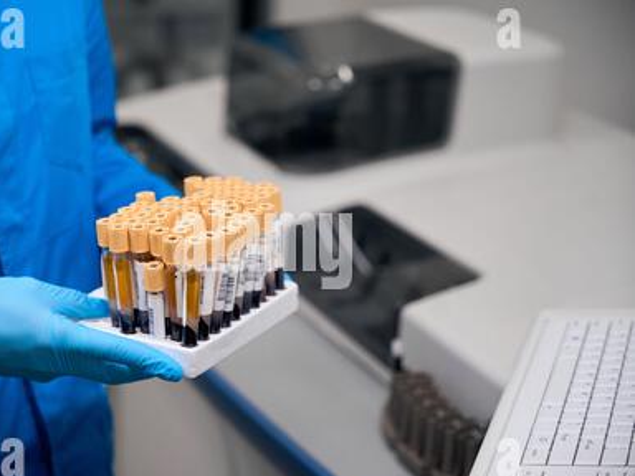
1. depth from camera for the white plastic test tube rack at (x=215, y=341)
(Unit: millimeters)
1089 mm
2. What's the z-distance of the test tube at (x=192, y=286) from the camera (millimeters)?
1075 mm
3. From where this photo was taken, how far away is the blue latex glove at (x=40, y=336) (millimeters)?
1038 mm
4. is the camera less than 3000 mm away from pixel (x=240, y=331)
(yes/no)
Yes
